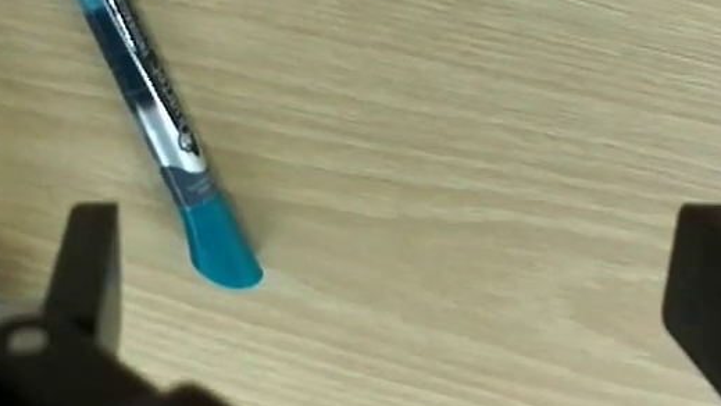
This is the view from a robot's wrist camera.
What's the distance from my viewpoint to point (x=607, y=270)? Around 15 in
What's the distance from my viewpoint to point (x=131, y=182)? Around 14 in
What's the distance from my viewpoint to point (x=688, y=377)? Around 16 in
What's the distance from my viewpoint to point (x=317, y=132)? Around 14 in
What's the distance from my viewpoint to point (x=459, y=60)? Around 13 in
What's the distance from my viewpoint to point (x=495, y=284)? Around 15 in
